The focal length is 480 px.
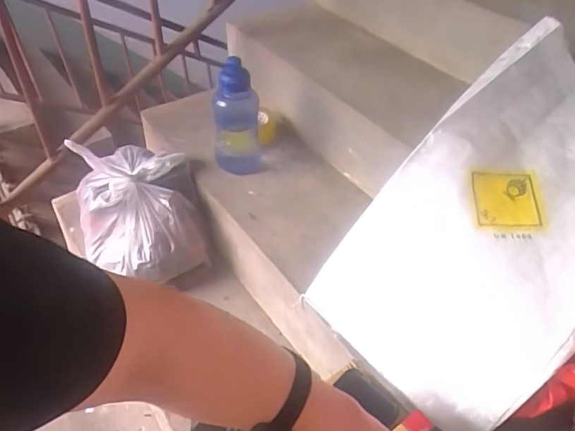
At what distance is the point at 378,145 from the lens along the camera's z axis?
1068 mm

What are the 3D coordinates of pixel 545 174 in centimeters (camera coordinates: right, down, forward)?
(41.6, -6.6, 77.5)

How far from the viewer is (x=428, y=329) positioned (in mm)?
748

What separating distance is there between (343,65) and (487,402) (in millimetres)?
838

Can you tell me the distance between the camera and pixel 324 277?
34.00 inches

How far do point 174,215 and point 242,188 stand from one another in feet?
0.553

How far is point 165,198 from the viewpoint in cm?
106.2

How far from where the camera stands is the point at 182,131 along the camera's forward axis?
1.259 metres

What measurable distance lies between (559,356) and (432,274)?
0.660 feet

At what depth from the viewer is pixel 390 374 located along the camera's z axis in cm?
76.5

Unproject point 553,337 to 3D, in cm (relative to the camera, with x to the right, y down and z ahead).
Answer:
(35.8, 16.4, 64.8)

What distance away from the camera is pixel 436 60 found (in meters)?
1.094

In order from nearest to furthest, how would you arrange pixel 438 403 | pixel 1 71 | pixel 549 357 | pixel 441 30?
pixel 549 357
pixel 438 403
pixel 441 30
pixel 1 71

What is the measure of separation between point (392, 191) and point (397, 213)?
0.130 feet

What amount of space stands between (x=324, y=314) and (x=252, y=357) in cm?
53.4

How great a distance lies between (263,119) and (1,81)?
1.630 m

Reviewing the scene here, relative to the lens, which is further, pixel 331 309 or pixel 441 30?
pixel 441 30

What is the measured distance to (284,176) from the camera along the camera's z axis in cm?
116.8

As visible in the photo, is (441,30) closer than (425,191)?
No

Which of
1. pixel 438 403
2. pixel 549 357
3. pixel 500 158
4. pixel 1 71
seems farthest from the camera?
pixel 1 71

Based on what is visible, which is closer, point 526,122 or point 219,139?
point 526,122

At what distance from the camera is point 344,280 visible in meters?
0.840

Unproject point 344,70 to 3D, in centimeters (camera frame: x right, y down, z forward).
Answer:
(13.8, -35.4, 117.2)
